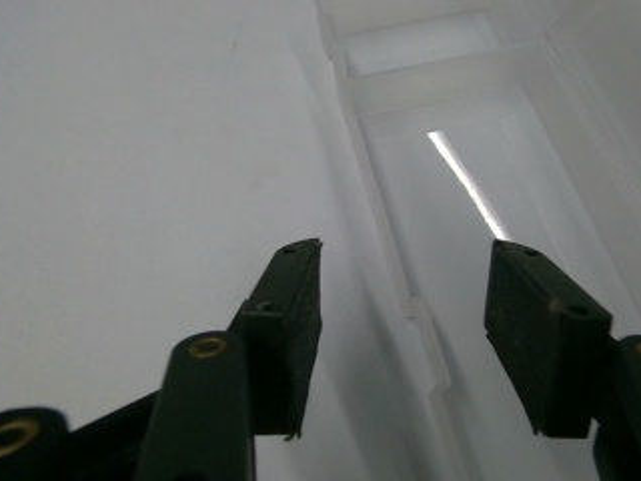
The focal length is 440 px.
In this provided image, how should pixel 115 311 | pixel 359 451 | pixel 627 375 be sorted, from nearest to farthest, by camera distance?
1. pixel 627 375
2. pixel 359 451
3. pixel 115 311

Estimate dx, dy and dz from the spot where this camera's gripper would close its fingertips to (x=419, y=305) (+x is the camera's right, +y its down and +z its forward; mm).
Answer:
(10, 13, 17)

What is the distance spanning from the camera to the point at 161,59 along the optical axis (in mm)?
177

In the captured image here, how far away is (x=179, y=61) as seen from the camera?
0.176m

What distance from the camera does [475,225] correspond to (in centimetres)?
13.7

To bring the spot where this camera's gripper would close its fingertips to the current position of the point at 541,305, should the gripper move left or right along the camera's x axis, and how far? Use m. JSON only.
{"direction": "right", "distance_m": 0.018}

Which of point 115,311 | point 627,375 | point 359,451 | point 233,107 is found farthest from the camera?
point 233,107

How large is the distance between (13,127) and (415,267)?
0.509ft

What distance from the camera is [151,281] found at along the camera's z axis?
140mm

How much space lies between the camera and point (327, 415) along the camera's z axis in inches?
4.71

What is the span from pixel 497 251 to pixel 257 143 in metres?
0.098

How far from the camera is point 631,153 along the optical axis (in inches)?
5.56

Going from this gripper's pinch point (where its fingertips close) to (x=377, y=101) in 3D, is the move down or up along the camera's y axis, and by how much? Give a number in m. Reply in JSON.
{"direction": "up", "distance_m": 0.057}

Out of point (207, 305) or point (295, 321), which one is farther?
point (207, 305)

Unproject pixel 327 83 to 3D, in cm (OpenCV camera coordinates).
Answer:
(0.3, -6.0, 16.5)

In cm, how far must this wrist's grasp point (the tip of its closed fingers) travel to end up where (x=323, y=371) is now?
3.8

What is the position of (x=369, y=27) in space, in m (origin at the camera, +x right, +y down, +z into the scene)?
(0.020, -0.086, 0.174)

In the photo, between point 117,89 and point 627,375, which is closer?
point 627,375

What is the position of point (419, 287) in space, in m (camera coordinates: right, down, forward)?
(0.030, 0.014, 0.131)

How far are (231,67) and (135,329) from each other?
0.103m

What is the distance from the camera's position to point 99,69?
0.178 m

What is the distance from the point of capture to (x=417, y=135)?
15.2cm

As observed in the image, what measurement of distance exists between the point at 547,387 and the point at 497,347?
0.83 inches

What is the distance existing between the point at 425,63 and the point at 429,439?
0.132 metres

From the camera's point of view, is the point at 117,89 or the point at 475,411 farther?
the point at 117,89

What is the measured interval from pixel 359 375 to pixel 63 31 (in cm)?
18.3

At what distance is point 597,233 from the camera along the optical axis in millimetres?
132
